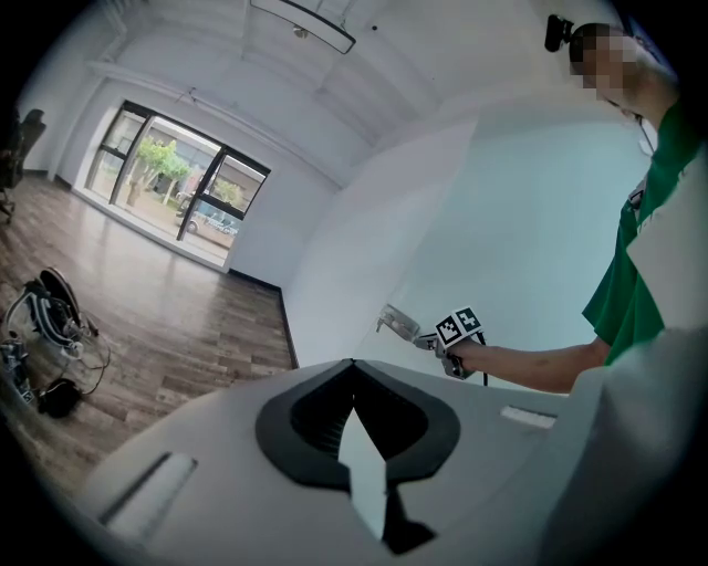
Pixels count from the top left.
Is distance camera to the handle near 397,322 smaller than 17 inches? No
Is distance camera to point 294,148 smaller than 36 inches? No
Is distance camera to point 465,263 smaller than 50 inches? Yes
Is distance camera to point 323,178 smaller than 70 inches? No
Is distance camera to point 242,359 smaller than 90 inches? Yes
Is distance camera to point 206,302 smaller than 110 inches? Yes
